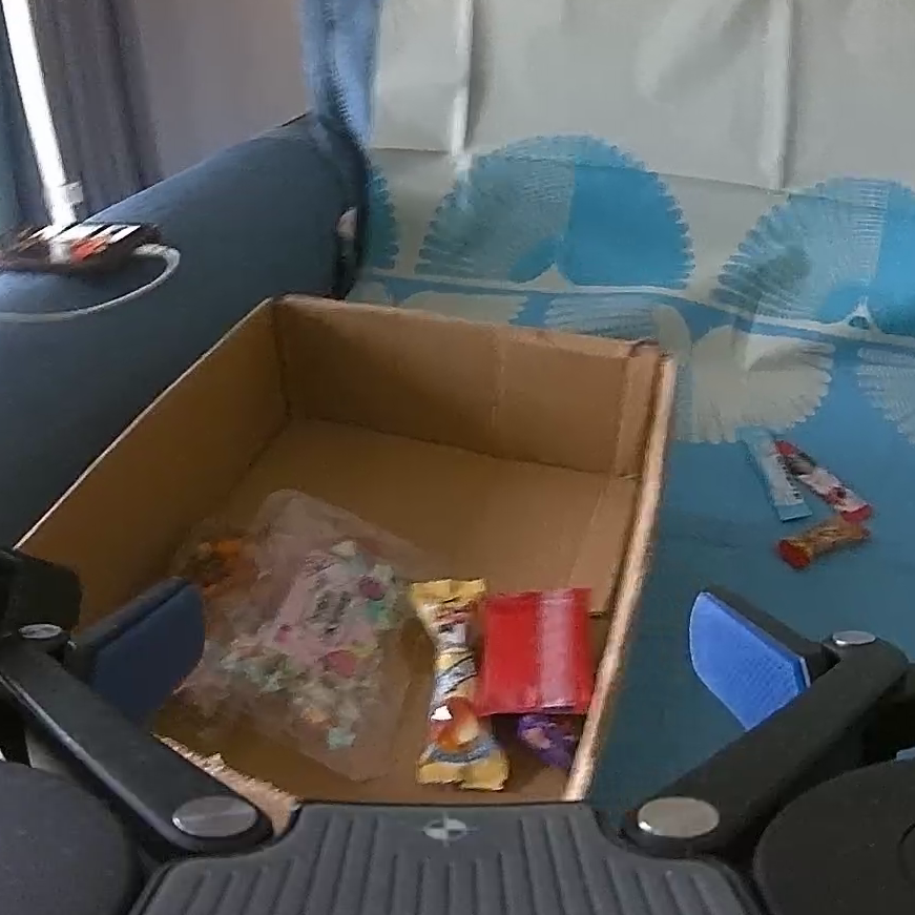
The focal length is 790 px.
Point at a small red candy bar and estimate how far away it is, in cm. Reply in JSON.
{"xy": [536, 651], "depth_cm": 37.3}
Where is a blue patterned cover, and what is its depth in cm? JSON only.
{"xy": [909, 186], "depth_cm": 62.1}
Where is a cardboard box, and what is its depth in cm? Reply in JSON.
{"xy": [512, 452], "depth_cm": 55.3}
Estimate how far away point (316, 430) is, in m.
0.58
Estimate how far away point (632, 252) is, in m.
0.73
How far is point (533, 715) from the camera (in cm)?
34.6
